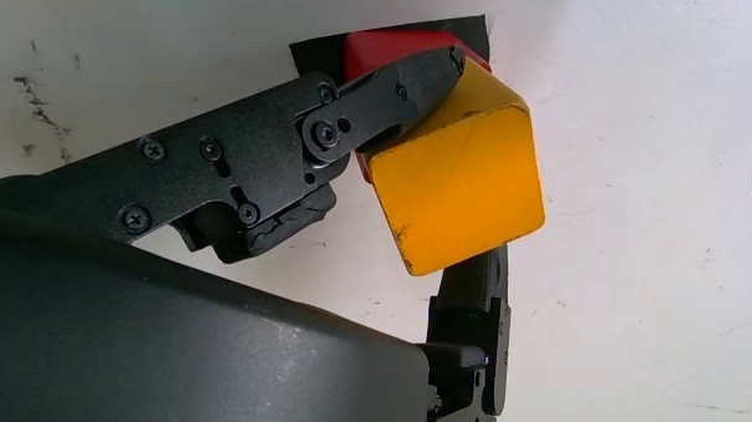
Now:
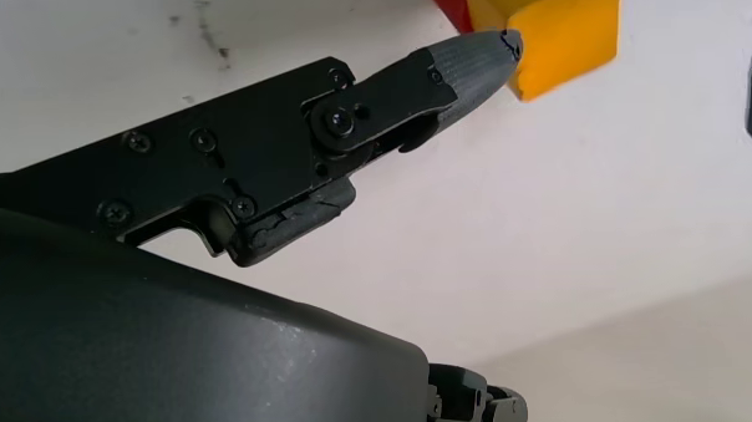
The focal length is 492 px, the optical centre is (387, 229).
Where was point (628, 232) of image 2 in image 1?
[626, 409]
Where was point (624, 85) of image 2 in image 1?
[597, 241]
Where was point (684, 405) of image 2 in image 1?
out of view
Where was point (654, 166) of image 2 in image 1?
[648, 334]
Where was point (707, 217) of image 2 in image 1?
[724, 395]
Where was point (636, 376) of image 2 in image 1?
out of view
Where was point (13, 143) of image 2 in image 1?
out of view
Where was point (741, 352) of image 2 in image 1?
out of view
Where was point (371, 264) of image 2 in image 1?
out of view
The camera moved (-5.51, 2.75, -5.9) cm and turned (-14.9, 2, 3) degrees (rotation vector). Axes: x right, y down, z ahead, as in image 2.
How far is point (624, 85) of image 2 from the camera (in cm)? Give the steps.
Same point in image 1: (597, 241)
Lens distortion: small
With the camera's turn undone = (597, 241) rotated by (14.9, -2, -3) degrees = (580, 101)
Shift in x = 580 − 624 = -44 px
Pixels from centre = 580 − 387 = 193 px
Depth = (focal length × move right − pixels from centre × move ahead) ÷ shift = (492 × (-5.51) − 193 × (-5.9)) ÷ (-44) = (-2710.92 − (-1138.7)) ÷ (-44) = -1572.22 ÷ (-44) = 35.7 cm
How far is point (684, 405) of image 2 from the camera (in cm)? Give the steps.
Same point in image 1: out of view, so can't triangulate
Depth by eye ≈ 69.5 cm
